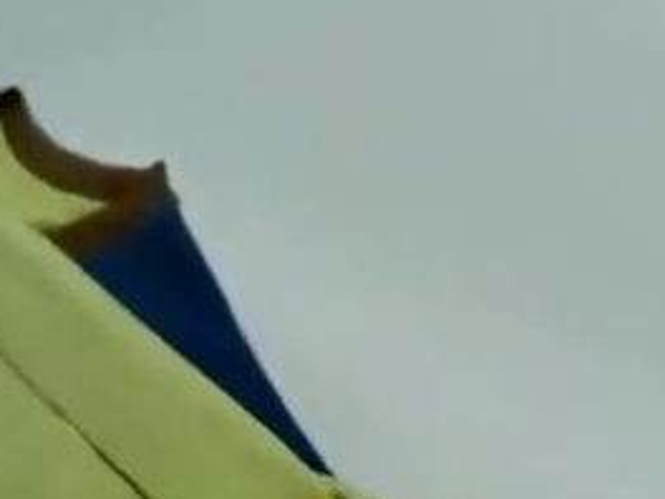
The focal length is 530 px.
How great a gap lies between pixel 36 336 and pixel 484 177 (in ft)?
0.536

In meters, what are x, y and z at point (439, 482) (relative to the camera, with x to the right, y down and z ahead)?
(0.027, 0.060, 0.126)

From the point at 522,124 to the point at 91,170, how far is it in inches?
6.89

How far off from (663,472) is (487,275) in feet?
0.268

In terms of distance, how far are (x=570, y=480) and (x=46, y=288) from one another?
17.0 centimetres

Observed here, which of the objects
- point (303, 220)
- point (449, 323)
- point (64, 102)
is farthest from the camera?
point (64, 102)

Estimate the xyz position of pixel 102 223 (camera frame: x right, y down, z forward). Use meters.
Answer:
(-0.083, -0.010, 0.180)

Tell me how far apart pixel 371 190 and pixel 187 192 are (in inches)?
2.62

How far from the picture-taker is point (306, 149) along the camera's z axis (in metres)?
0.199

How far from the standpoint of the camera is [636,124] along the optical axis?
203mm

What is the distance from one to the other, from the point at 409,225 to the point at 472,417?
2.65 inches

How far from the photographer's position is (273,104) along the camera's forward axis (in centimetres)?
21.7

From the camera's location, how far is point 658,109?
0.687ft

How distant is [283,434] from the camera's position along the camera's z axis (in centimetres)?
13.5

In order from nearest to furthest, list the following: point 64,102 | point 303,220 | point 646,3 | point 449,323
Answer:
1. point 449,323
2. point 303,220
3. point 64,102
4. point 646,3

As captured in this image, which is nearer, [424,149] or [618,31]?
[424,149]

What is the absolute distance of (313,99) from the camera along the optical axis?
0.217m

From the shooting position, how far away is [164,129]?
0.696ft

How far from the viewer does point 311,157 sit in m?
0.196

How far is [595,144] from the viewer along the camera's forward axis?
0.639ft

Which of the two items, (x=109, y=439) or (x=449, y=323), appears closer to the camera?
(x=109, y=439)

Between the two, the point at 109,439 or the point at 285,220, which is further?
the point at 285,220

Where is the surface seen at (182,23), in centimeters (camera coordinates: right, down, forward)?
(-8.2, -12.4, 26.7)
